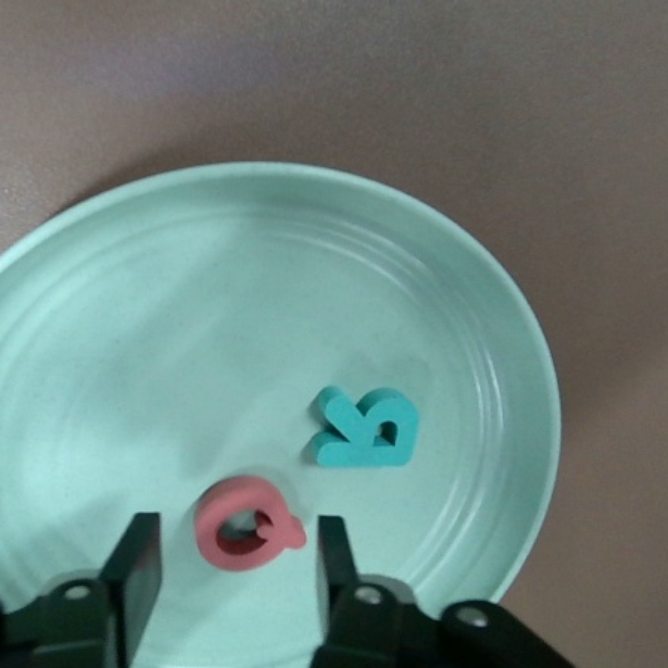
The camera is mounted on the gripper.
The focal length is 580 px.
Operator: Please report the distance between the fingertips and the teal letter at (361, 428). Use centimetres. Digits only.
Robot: 6
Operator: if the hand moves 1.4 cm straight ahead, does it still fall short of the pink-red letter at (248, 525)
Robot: Yes.
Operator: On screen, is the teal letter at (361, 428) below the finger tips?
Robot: No.
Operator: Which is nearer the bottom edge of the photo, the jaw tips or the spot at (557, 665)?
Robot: The spot at (557, 665).
